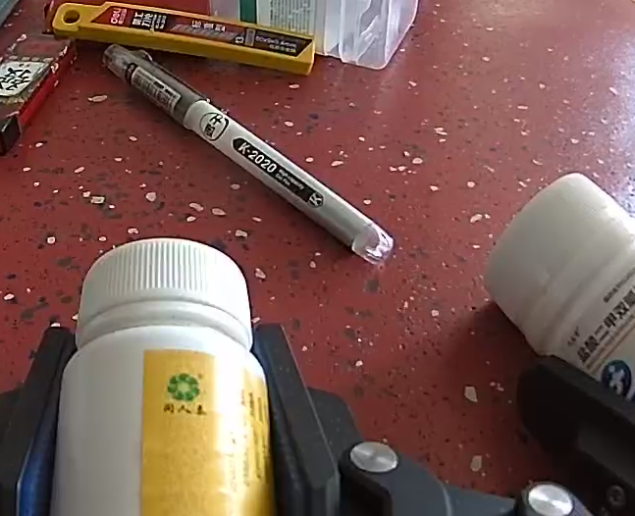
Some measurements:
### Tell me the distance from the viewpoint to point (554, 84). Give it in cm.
25.8 cm.

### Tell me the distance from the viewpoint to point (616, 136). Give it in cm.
23.5 cm.

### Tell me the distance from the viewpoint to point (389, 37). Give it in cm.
22.8 cm.

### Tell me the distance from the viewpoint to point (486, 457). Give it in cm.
12.5 cm.

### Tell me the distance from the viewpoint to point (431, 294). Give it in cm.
15.7 cm.

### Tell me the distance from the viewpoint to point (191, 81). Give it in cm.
21.3 cm.

